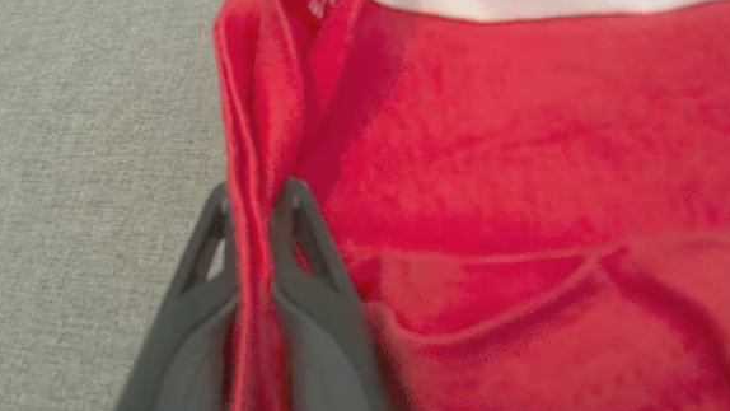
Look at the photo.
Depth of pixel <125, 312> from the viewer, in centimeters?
15.8 cm

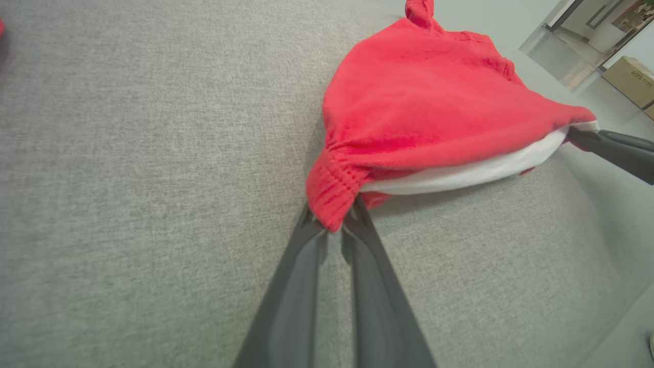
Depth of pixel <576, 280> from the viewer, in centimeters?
17.4 cm

